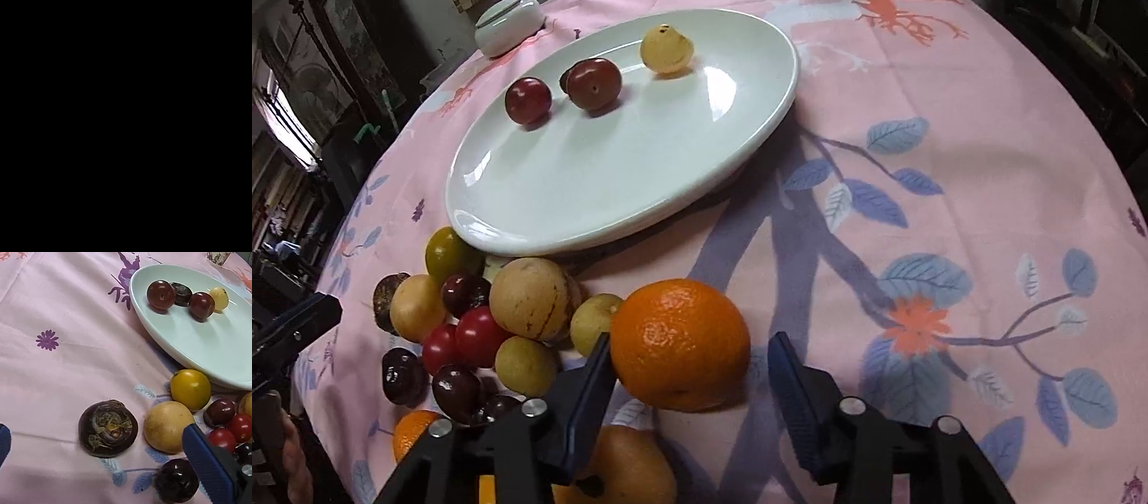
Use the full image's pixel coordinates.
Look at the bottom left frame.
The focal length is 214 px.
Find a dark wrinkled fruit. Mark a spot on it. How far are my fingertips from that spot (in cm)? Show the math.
Where the fingertips would meet: pixel (95, 420), depth ≈ 13.1 cm
Dark wrinkled fruit: pixel (108, 429), depth ≈ 15.2 cm
Forward = object depth - fingertip depth = 15.2 - 13.1 = 2.1 cm
Right of the fingertips ≈ 0.9 cm
Down from the fingertips ≈ 1.3 cm
Straight-line distance = √(forward² + right² + down²) = √(2.1² + 0.9² + 1.3²) = 2.6 cm
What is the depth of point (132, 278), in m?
0.268
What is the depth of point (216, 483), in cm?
6.7
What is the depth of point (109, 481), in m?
0.146
